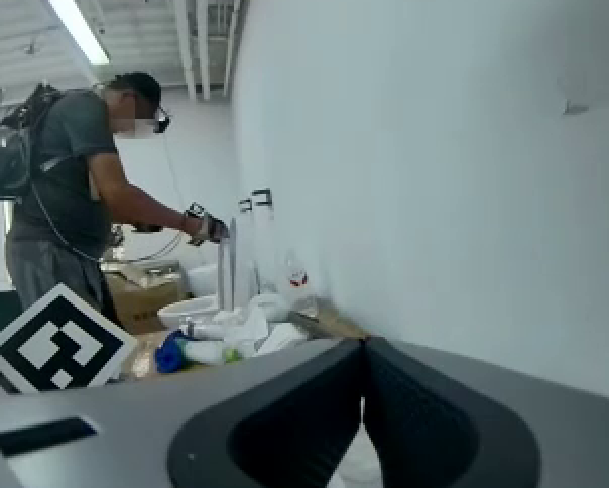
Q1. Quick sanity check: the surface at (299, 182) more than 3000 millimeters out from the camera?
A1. no

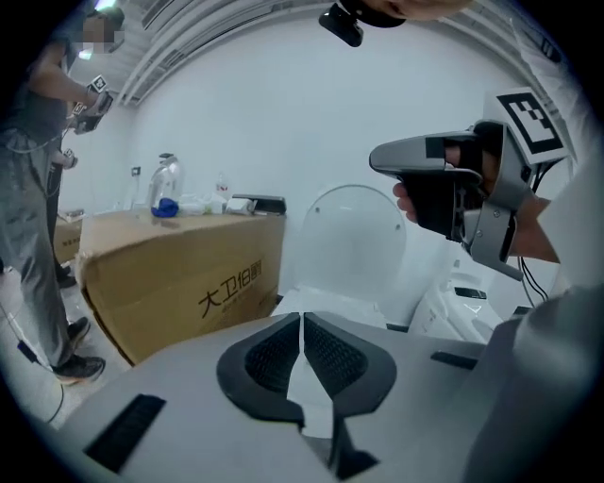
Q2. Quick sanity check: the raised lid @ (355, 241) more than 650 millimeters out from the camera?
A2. no

